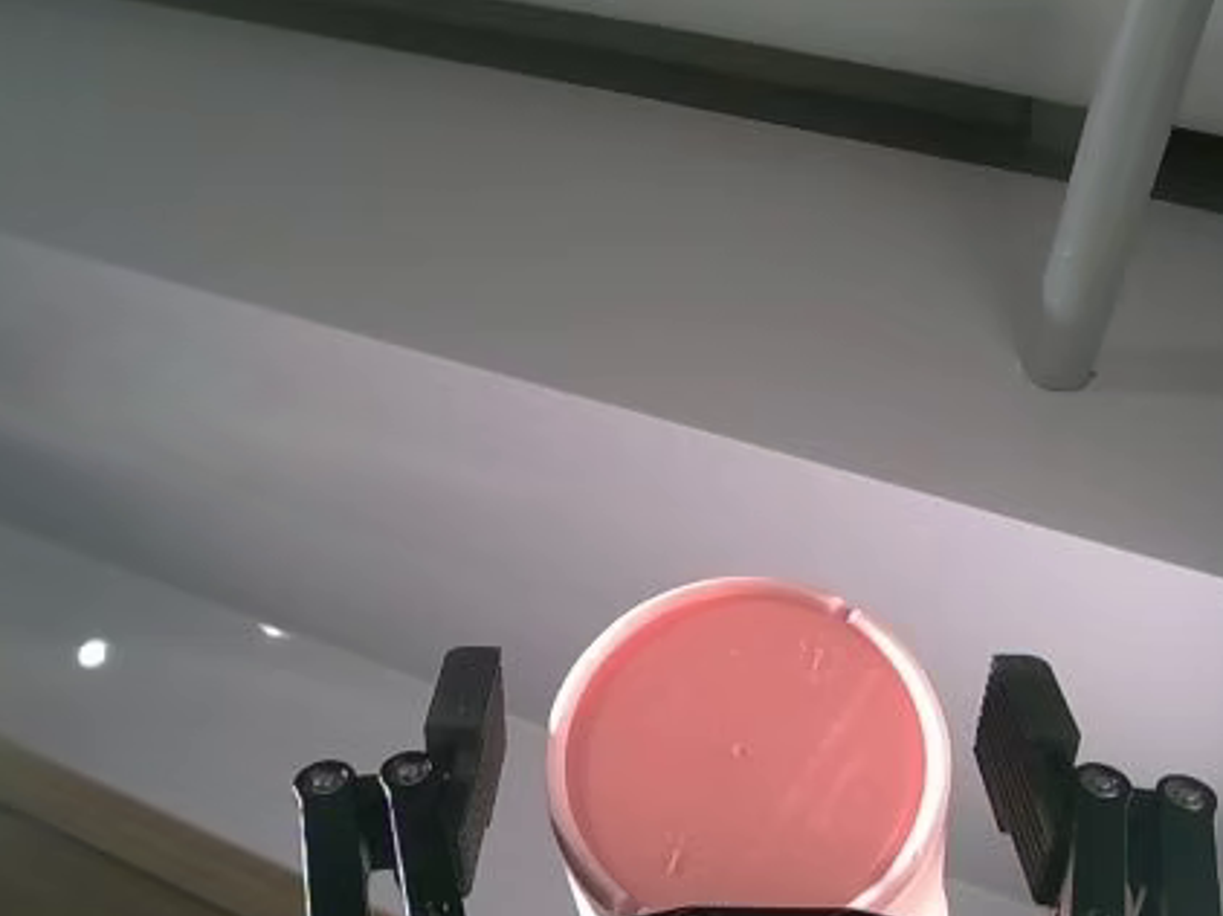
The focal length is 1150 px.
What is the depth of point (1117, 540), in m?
0.68
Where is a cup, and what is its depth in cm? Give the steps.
Position in the image: (740, 766)
Opposite edges: (549, 748), (952, 751)
Size in the image = sqrt((952 - 549)^2 + (751 - 748)^2) = 403 px
Real size ≈ 5.3 cm
Distance from the camera = focal length * real size / size in the image = 1150 * 5.3 / 403 = 15.1 cm
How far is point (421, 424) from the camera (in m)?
0.88
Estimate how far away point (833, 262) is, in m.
0.86
